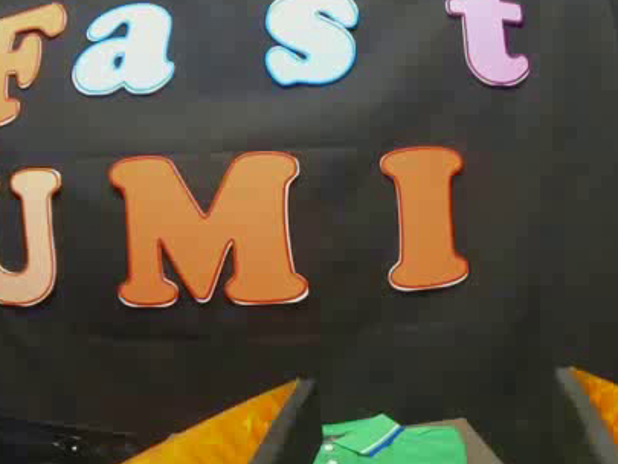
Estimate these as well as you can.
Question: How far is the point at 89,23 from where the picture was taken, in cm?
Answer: 106.9

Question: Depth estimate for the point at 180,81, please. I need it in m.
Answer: 1.040

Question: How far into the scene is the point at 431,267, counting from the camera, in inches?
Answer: 39.4

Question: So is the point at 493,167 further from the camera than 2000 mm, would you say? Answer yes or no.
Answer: no

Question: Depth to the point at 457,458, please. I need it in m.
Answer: 0.468

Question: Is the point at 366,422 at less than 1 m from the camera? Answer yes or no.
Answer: yes

